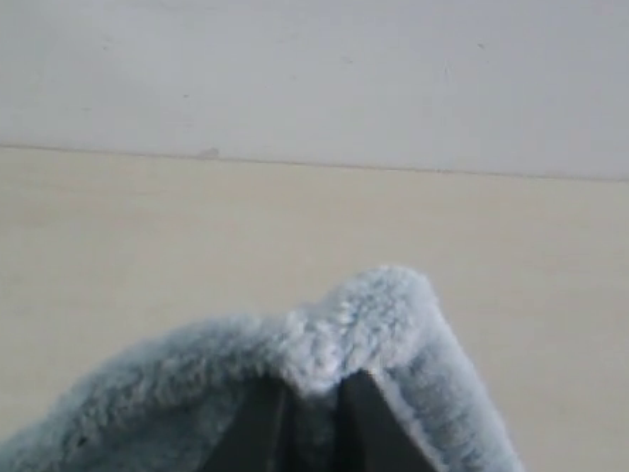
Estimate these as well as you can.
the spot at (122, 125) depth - 63.1 centimeters
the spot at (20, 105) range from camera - 62.6 centimeters
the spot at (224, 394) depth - 12.1 centimeters
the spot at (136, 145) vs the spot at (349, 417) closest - The spot at (349, 417)
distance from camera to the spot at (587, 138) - 58.0 centimeters
